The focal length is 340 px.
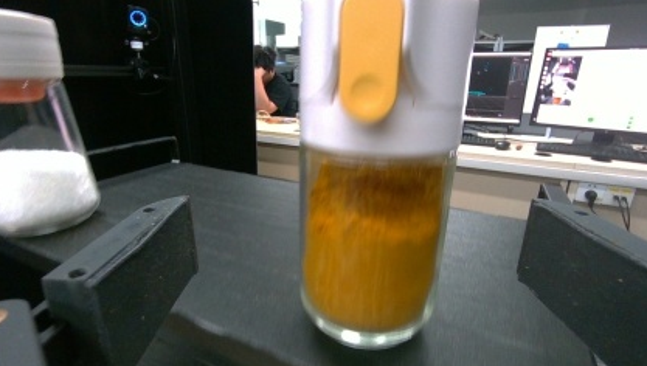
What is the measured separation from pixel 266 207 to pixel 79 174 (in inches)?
5.17

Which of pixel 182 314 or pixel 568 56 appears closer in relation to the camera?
pixel 182 314

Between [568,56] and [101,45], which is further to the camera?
[568,56]

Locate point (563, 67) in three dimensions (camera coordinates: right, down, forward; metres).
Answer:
(1.118, -0.538, 1.557)

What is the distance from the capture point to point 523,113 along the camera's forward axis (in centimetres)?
189.0

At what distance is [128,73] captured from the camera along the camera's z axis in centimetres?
127.7

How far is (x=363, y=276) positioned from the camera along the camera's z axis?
0.122 m

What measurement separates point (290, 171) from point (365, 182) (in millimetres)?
1716

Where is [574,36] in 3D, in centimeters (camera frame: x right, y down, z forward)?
(202.0, -117.9, 269.2)

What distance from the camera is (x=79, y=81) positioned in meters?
1.175

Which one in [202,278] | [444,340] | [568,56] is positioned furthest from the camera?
[568,56]

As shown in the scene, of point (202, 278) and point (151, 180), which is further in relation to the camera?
point (151, 180)

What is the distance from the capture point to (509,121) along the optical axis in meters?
1.730

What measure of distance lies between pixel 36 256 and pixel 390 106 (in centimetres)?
23.1

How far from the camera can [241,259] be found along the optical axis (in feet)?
0.651

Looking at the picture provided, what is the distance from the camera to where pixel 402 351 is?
135 mm

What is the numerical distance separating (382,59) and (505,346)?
0.125 meters

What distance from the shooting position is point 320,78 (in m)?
0.114

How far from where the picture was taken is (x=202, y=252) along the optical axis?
205 mm

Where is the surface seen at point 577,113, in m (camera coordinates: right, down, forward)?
(1.174, -0.319, 1.543)

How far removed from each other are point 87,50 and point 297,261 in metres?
1.373

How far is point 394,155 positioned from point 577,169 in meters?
1.391

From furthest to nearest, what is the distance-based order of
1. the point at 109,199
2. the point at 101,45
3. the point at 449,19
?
the point at 101,45 → the point at 109,199 → the point at 449,19
